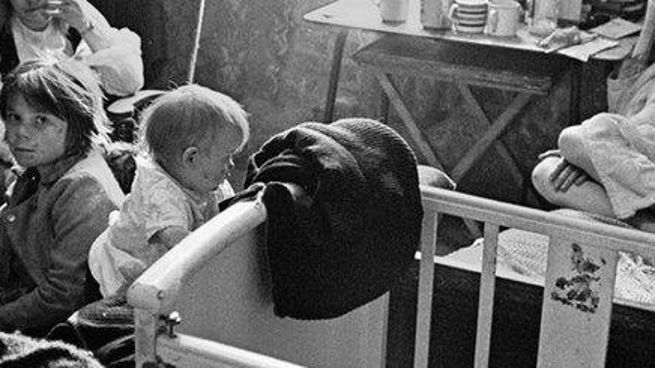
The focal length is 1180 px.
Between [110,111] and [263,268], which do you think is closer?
[263,268]

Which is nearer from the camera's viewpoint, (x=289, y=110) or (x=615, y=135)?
(x=615, y=135)

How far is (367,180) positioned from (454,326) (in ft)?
2.37

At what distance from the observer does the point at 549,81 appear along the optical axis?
3434 mm

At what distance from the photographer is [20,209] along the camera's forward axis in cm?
220

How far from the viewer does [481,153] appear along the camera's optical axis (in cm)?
371

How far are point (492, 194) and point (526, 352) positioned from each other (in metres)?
1.78

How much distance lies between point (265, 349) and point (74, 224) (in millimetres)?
556

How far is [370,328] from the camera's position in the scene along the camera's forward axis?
1.99 meters

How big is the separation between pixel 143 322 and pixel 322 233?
0.32 meters

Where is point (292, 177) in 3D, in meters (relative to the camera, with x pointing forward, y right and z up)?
(1.67, -0.05, 0.01)

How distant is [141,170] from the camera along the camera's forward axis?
6.48 feet

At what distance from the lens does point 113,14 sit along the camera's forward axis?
394 centimetres

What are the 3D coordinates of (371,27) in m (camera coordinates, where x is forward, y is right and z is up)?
(3.54, 0.13, 0.47)

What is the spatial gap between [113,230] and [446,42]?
1.95m

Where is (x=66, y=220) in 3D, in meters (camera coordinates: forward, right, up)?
(2.11, -0.46, -0.06)

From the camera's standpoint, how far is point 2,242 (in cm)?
222

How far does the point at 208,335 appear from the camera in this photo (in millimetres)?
1574

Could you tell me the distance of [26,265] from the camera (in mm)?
2189

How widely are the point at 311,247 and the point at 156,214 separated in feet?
1.20

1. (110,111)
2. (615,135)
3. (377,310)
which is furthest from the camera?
(110,111)

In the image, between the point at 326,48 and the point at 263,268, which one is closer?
the point at 263,268

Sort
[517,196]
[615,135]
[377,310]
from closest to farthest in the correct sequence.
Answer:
1. [377,310]
2. [615,135]
3. [517,196]
